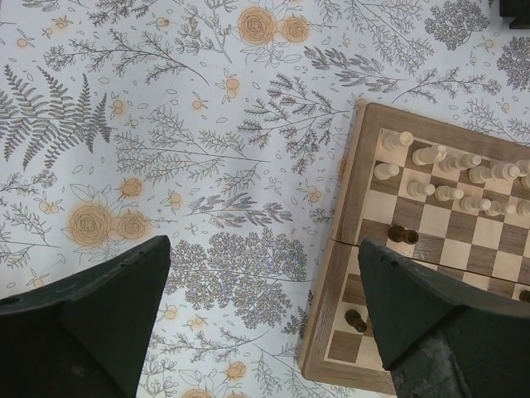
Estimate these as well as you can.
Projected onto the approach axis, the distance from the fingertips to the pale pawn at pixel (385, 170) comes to 14 centimetres.
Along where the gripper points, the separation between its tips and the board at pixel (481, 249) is 10 centimetres.
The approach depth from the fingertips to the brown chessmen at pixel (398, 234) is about 10 centimetres.
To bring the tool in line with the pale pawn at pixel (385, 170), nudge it right.
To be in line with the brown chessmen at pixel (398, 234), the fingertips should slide 13 centimetres to the right.
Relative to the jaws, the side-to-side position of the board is 23 centimetres to the right.
